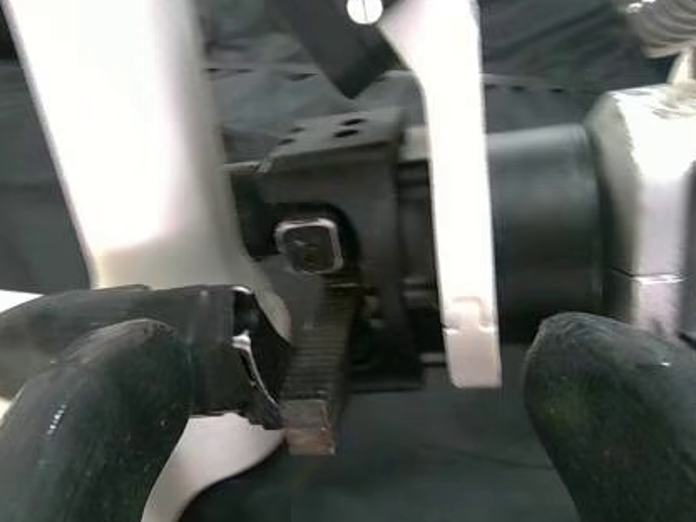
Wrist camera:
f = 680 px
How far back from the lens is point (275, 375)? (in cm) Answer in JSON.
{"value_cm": 13.0}
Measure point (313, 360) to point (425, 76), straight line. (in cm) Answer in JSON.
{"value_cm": 5.4}
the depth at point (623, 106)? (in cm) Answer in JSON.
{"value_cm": 12.9}
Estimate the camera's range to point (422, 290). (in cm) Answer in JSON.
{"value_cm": 13.8}
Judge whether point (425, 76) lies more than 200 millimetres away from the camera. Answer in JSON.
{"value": false}
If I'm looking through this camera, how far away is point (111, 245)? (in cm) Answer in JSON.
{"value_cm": 15.3}
